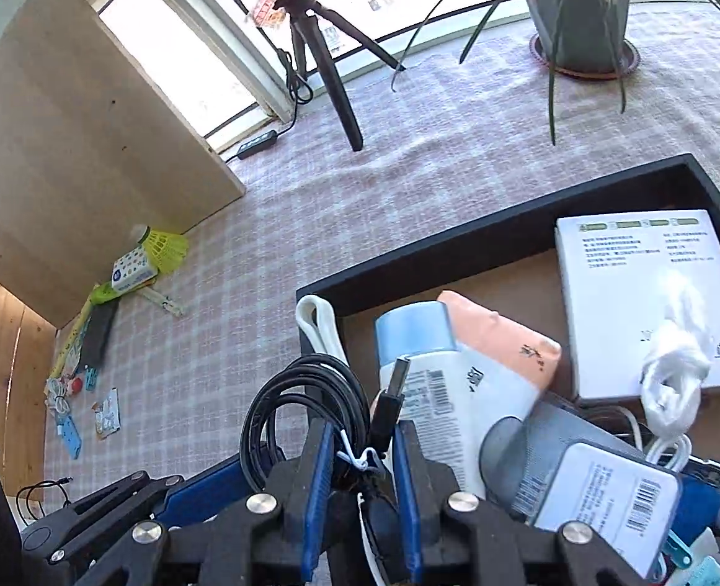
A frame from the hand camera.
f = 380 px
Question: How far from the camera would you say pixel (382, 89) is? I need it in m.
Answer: 0.411 metres or so.

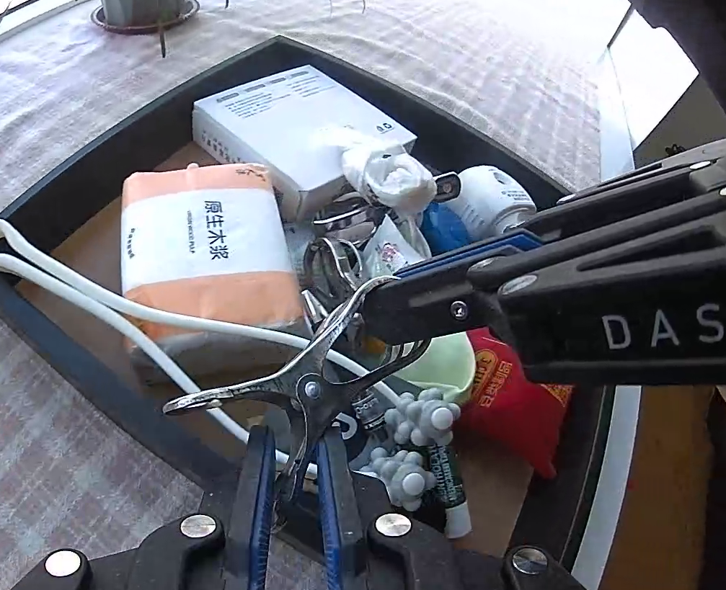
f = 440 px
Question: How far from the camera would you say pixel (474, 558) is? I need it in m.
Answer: 0.068 metres or so.

